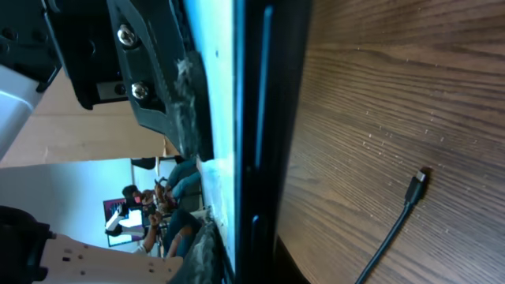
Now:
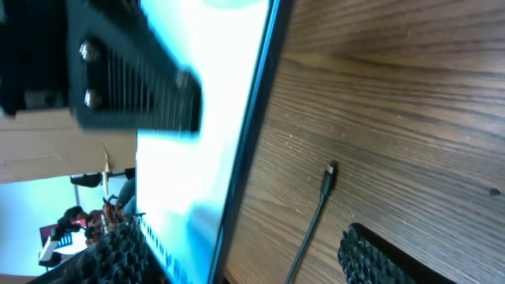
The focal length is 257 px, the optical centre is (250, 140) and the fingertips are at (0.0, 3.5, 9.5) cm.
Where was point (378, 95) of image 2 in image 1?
[499, 95]
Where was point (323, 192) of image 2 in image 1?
[409, 200]
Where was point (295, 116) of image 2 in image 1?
[378, 114]
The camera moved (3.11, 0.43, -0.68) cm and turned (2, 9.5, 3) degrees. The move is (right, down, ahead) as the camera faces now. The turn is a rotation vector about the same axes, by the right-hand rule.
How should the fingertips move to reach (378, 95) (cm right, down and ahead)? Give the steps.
Same point in image 1: (499, 95)
Lens distortion: small
Without the rotation = (499, 95) rotated by (-2, -9.5, -3) degrees = (424, 99)
Shift in x = 424 − 378 = 46 px
Pixels from centre = 424 − 250 = 174 px
Depth = (focal length × move right − pixels from centre × move ahead) / shift = (257 × 3.11 − 174 × (-0.68)) / 46 = (799.27 − (-118.32)) / 46 = 917.59 / 46 = 19.9 cm
Right of the camera = (x − centre x) × depth / focal length = (378 − 250) × 19.9 / 257 = 9.9 cm
Down from the camera = (y − centre y) × depth / focal length = (95 − 140) × 19.9 / 257 = -3.5 cm
Offset = (right, down, depth) − fingertips = (9.9, -3.5, 19.9) − (0.0, 3.5, 9.5) = (9.9, -7.0, 10.4) cm
Between the fingers? no
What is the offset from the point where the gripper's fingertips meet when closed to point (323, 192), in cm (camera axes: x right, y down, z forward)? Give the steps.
Same point in image 1: (409, 200)
Lens distortion: small
Without the rotation = (409, 200) rotated by (-2, -9.5, -3) degrees = (359, 197)
Shift in x = 359 − 323 = 36 px
Pixels from centre = 359 − 250 = 109 px
Depth = (focal length × move right − pixels from centre × move ahead) / shift = (257 × 3.11 − 109 × (-0.68)) / 36 = (799.27 − (-74.12)) / 36 = 873.39 / 36 = 24.3 cm
Right of the camera = (x − centre x) × depth / focal length = (323 − 250) × 24.3 / 257 = 6.9 cm
Down from the camera = (y − centre y) × depth / focal length = (192 − 140) × 24.3 / 257 = 4.9 cm
Offset = (right, down, depth) − fingertips = (6.9, 4.9, 24.3) − (0.0, 3.5, 9.5) = (6.9, 1.4, 14.8) cm
Between the fingers? no
